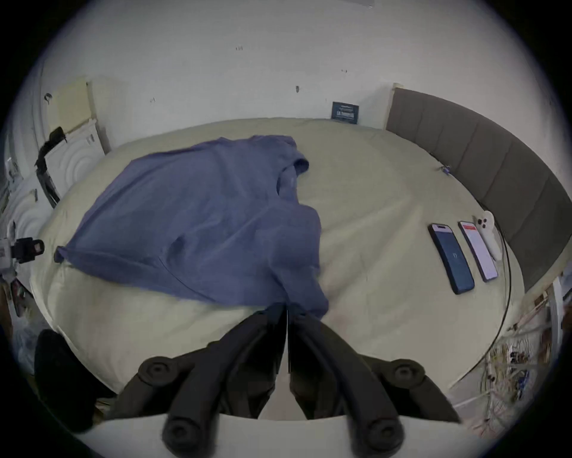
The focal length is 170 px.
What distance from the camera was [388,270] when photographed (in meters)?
0.20

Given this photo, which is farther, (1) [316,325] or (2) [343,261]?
(2) [343,261]

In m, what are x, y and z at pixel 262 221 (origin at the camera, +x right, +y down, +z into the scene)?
(-0.034, -0.011, 0.243)

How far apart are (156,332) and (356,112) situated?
127.8 cm

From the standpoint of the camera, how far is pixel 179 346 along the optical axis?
5.28 inches

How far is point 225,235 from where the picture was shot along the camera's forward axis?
230 millimetres

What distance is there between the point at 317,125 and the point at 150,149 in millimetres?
800

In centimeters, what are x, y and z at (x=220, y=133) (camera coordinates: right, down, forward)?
(-27.6, -40.5, 60.9)

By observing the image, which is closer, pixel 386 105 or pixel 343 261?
pixel 343 261

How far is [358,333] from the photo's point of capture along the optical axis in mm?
151

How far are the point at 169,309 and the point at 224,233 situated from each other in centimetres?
12.9

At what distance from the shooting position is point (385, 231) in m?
0.25

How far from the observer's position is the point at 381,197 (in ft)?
1.01

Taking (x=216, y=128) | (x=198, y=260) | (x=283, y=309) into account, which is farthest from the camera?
(x=216, y=128)

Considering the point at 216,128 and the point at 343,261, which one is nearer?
the point at 343,261

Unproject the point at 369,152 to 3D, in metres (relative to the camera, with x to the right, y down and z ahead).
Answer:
(0.270, -0.250, 0.470)

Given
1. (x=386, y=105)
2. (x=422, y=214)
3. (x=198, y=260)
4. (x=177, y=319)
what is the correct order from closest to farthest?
(x=177, y=319)
(x=198, y=260)
(x=422, y=214)
(x=386, y=105)

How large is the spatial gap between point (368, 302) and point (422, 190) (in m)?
0.35

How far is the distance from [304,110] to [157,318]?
3.704ft

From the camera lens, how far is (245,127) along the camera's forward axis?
658 millimetres

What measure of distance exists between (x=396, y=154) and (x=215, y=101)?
1.02m

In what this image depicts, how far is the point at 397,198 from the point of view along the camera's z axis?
1.011 feet

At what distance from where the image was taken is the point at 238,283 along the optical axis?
0.18 m
